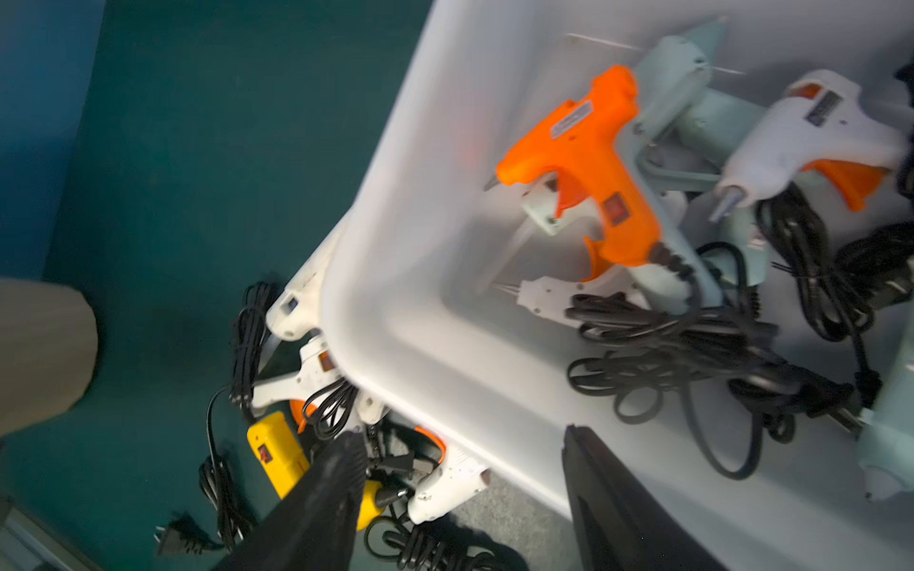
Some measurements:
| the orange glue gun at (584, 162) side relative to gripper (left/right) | right |
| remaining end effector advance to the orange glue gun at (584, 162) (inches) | 5.2 |
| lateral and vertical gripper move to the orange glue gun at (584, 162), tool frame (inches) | right 2.7 / up 2.3 |
